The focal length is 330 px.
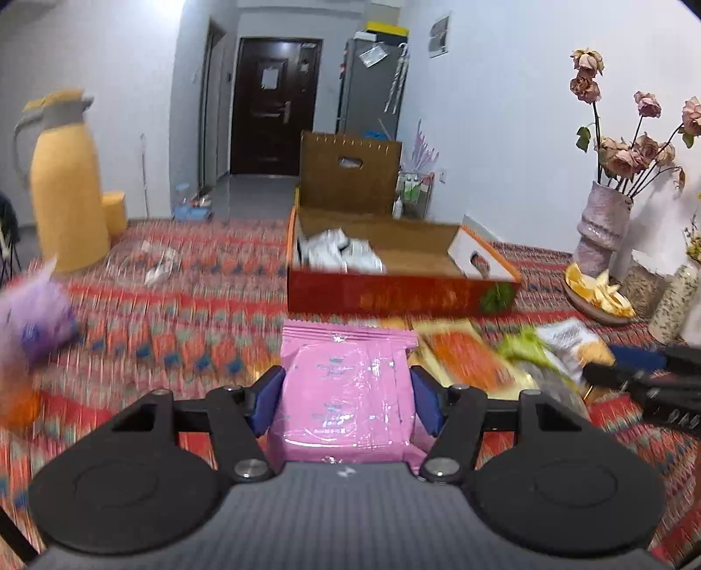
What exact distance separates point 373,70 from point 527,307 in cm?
287.2

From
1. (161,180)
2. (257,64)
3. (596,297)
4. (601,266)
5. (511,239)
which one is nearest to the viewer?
(596,297)

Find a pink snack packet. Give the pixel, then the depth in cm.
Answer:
(345, 386), 13.6 cm

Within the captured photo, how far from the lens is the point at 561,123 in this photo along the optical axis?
0.87 meters

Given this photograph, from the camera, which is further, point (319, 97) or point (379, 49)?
point (319, 97)

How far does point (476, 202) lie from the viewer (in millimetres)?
1525

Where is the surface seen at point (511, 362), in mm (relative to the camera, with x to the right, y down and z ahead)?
(184, 79, 333)

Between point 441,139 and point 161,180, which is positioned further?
point 161,180

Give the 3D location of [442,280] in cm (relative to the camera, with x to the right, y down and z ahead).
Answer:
(12.0, -1.5, 40.7)

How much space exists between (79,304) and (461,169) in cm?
182.7

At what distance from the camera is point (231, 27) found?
302.0 centimetres

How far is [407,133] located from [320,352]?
2.83m

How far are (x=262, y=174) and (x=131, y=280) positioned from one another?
4.55 meters

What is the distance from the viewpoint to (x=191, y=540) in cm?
3.6

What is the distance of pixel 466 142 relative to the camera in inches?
62.87

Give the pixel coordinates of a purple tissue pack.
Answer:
(39, 319)

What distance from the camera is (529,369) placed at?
0.32 metres

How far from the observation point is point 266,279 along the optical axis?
0.48 m

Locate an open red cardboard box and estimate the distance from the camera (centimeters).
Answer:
(394, 293), 40.8 centimeters

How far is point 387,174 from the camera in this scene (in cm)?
123.2

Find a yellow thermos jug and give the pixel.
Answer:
(65,184)
